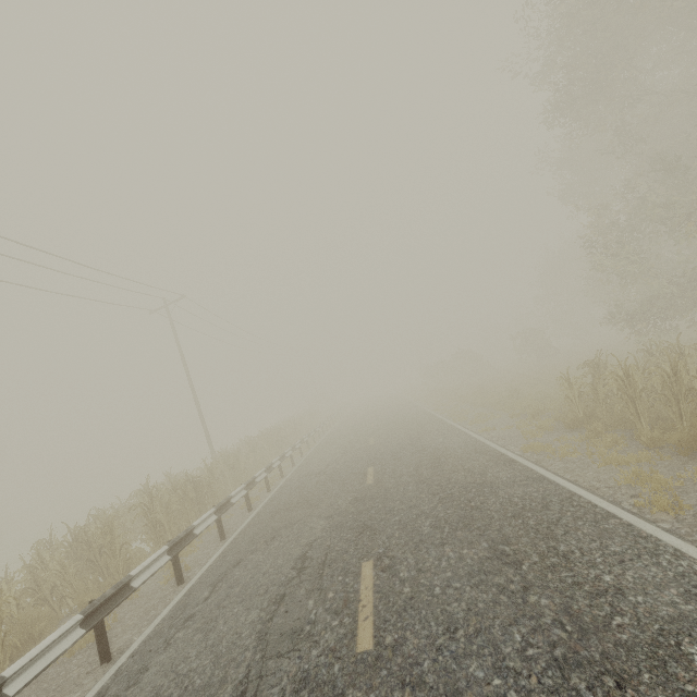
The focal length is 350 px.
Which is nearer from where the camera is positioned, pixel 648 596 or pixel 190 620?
pixel 648 596

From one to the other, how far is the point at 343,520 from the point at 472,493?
2674 mm

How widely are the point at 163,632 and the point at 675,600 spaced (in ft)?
21.0

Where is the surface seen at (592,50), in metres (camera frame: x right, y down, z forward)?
(10.30, -12.55, 14.68)

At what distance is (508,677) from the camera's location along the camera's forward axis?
9.27 feet

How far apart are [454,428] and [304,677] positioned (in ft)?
37.3

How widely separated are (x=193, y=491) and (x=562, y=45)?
2278 centimetres

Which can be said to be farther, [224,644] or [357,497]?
[357,497]

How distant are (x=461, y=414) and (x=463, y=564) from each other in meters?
13.3

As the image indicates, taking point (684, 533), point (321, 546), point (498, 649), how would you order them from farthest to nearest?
1. point (321, 546)
2. point (684, 533)
3. point (498, 649)

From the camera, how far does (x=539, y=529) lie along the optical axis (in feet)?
16.0

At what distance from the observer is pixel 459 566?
14.8 feet

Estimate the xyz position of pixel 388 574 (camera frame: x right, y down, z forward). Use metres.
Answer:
(0.55, 3.11, 4.79)

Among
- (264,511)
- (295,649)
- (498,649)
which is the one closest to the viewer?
(498,649)

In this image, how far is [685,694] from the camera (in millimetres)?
2377

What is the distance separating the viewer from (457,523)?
5703 mm

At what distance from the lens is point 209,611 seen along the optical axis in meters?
5.36

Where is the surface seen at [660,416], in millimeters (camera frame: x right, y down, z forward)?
(7484, 1633, 8359)

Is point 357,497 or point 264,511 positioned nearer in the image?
point 357,497

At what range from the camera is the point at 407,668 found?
3.19 metres

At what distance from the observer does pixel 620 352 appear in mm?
20906
